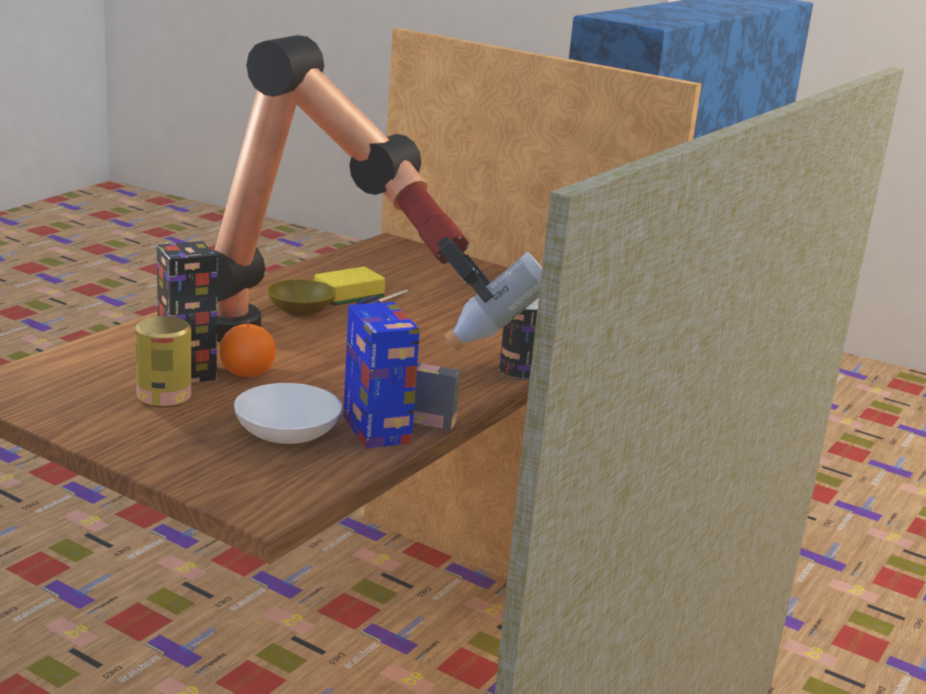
the bowl at (x=301, y=295) depth (from camera) (feet): 7.0
length of the box at (x=380, y=374) (feet): 0.6
